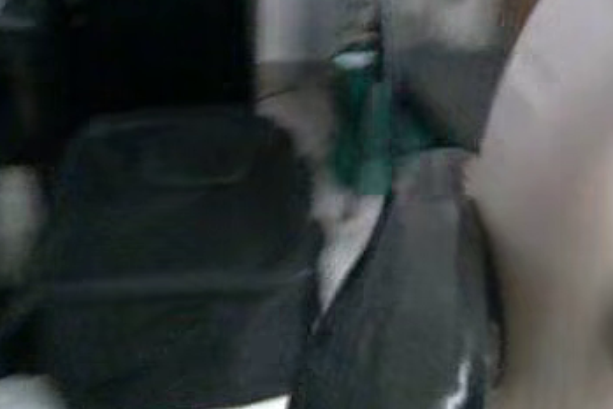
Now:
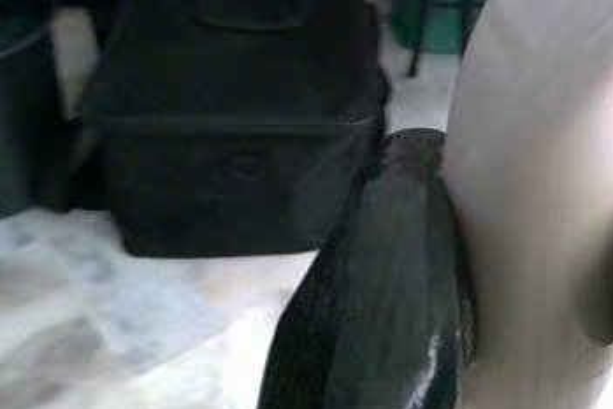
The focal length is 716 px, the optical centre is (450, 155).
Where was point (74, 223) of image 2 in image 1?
[5, 393]
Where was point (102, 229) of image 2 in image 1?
[37, 396]
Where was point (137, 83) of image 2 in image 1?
[79, 246]
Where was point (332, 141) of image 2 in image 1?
[272, 292]
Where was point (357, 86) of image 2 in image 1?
[293, 239]
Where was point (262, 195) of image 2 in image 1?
[203, 350]
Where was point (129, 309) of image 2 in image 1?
out of view
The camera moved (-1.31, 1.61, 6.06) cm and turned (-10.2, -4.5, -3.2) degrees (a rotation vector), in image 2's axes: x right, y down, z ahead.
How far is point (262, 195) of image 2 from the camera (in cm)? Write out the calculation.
In image 1: (203, 350)
Lens distortion: small
With the camera's turn undone = (203, 350) rotated by (10.2, 4.5, 3.2) degrees = (264, 203)
Shift in y = 203 - 195 = 8 px, too small to triangulate
Depth by eye ≈ 90.7 cm
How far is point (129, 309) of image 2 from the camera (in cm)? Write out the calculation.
In image 1: out of view, so can't triangulate
Depth by eye ≈ 89.6 cm
